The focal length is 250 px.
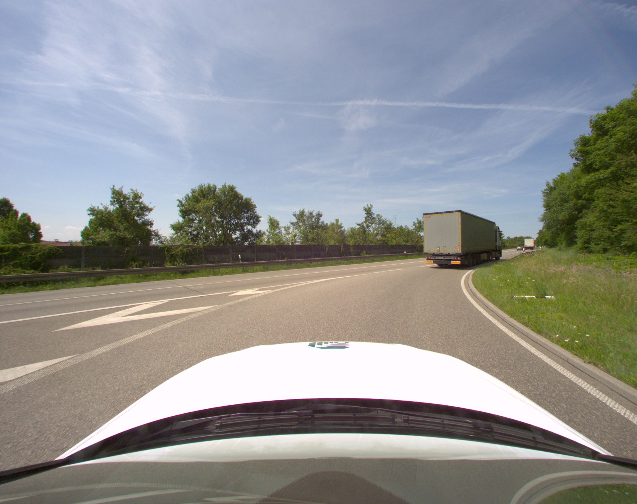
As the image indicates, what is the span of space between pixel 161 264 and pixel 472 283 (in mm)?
17320

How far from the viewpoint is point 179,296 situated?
339 inches

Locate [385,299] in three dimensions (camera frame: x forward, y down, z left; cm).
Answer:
(736, 141, -202)

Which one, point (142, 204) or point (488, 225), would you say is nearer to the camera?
point (488, 225)

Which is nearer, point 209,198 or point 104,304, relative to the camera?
point 104,304

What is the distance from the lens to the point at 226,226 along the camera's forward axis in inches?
1279

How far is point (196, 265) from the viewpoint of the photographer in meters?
16.0

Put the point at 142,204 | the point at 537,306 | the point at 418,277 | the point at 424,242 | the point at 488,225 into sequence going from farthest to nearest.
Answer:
the point at 142,204 → the point at 488,225 → the point at 424,242 → the point at 418,277 → the point at 537,306

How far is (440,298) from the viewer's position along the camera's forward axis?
24.6 feet

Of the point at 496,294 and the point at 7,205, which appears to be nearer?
the point at 496,294

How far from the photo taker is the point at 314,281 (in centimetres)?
1160

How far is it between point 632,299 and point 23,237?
44.8 metres

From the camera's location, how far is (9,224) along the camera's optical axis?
27.8 metres

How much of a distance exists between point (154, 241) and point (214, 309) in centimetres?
2294

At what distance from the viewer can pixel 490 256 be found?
2420 centimetres

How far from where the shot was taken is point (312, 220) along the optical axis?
30224 mm

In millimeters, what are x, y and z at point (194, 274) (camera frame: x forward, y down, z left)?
(15960, 1426, 7827)

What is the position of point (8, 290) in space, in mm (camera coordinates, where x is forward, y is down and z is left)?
(11270, 1653, 13535)

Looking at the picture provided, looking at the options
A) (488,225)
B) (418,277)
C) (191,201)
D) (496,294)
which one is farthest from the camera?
(191,201)

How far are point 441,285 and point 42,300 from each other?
14685mm

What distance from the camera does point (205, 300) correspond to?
25.5 feet

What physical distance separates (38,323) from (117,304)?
6.44 ft

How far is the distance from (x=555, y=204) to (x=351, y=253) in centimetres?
2944
